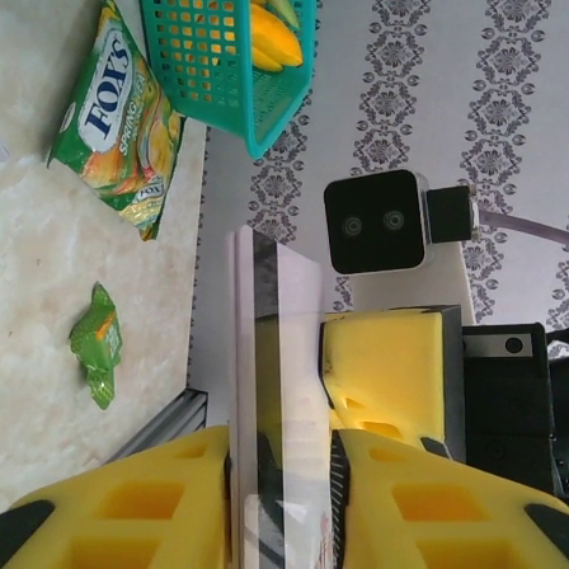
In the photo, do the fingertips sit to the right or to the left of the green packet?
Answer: right
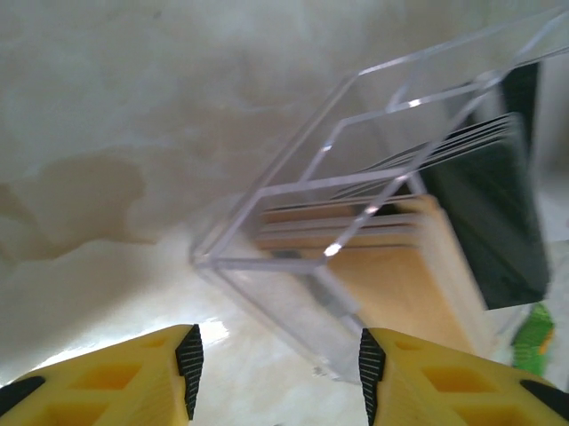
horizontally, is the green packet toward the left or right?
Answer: right
